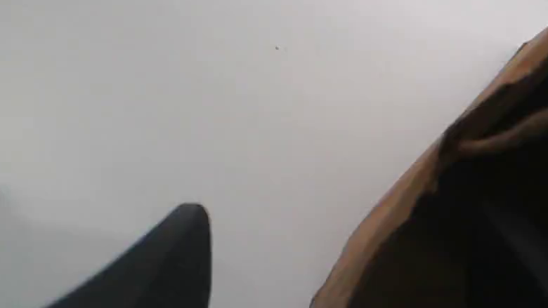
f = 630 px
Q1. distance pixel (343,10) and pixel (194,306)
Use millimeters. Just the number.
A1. 320

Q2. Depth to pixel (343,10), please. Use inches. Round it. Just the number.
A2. 16

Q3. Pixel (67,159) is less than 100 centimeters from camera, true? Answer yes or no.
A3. yes

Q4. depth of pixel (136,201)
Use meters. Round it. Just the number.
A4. 0.40

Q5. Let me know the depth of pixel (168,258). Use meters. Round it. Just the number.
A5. 0.10

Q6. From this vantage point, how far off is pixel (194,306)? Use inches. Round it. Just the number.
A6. 5

